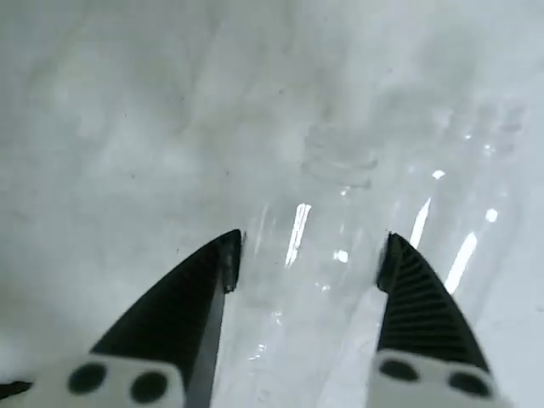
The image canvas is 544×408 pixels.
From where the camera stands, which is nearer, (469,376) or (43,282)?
(469,376)

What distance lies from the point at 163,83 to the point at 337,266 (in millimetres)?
97

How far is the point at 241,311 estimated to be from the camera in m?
0.172

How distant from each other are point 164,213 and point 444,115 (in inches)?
4.31

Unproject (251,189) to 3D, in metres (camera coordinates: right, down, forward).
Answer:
(-0.011, -0.006, 0.146)

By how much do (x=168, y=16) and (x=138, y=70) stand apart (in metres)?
0.020

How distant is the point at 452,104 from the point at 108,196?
5.14 inches

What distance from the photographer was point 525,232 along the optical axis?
0.150 meters

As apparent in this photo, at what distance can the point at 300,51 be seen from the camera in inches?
4.93

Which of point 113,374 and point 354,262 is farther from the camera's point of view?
point 354,262

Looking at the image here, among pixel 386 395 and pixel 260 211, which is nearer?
pixel 386 395

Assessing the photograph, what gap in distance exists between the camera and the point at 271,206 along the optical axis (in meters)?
0.150

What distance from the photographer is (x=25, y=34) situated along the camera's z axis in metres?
0.126

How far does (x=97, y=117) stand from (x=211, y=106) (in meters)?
0.041

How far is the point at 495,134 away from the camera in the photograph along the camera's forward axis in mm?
135

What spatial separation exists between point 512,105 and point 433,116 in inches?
1.02

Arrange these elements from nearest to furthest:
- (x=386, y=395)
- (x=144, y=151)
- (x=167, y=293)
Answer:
(x=386, y=395)
(x=167, y=293)
(x=144, y=151)

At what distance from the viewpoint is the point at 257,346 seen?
0.595 ft

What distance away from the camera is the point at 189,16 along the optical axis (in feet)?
0.401

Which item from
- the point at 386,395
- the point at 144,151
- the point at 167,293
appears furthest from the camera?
the point at 144,151

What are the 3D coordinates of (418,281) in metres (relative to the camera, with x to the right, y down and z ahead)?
(0.039, 0.022, 0.108)

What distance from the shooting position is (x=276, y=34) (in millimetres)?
123

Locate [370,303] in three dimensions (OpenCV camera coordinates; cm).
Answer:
(4.0, 4.4, 16.9)
